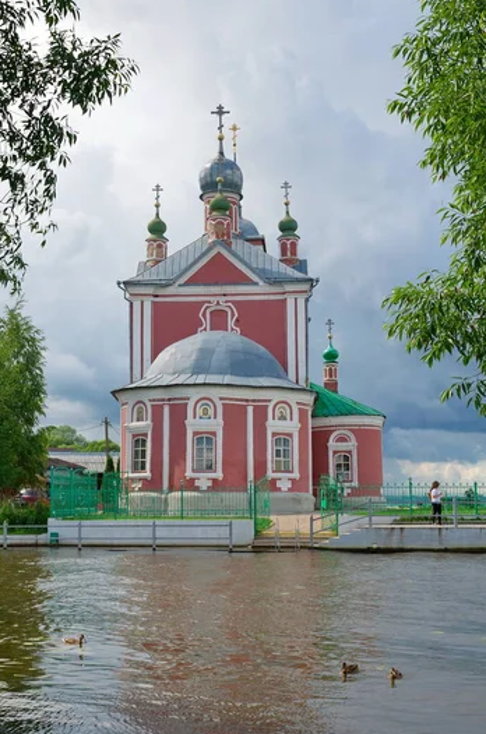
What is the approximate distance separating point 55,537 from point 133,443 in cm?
717

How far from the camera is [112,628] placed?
9994mm

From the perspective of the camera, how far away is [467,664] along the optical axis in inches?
314

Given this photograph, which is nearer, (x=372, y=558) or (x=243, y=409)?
(x=372, y=558)

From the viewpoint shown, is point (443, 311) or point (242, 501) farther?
point (242, 501)

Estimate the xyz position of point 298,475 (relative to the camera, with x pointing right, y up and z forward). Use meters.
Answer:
(2.06, -4.03, 31.55)

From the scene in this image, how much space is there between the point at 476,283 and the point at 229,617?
5283 millimetres

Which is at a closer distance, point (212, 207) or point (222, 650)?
point (222, 650)

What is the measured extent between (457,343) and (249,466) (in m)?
22.4

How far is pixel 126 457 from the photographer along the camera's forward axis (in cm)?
3154

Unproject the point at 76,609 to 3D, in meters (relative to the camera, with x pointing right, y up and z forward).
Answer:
(-2.29, -3.33, 11.60)

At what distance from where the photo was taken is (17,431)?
37.2 metres

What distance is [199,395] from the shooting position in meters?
30.4

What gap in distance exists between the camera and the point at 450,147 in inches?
355

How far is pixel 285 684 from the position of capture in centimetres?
717

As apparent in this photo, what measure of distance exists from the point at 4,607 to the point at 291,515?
1889cm

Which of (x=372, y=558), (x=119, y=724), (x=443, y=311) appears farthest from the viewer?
(x=372, y=558)

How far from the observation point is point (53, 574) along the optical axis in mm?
16514

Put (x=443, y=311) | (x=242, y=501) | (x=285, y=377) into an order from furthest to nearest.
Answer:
(x=285, y=377), (x=242, y=501), (x=443, y=311)

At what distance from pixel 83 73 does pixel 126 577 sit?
33.4 ft

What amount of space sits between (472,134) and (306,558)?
13490 mm

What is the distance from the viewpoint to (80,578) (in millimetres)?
15637

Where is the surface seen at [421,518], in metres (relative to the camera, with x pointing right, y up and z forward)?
(5.48, -4.66, 26.08)
